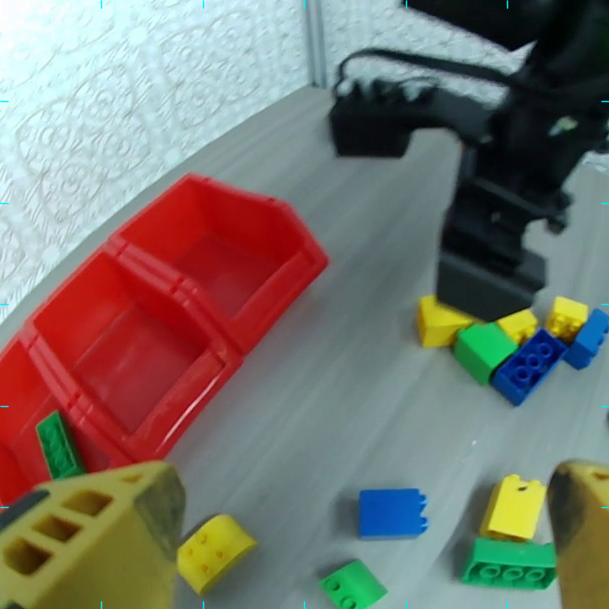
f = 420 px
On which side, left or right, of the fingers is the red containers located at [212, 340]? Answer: left
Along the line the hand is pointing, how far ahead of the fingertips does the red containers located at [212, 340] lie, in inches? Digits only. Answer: 7.7
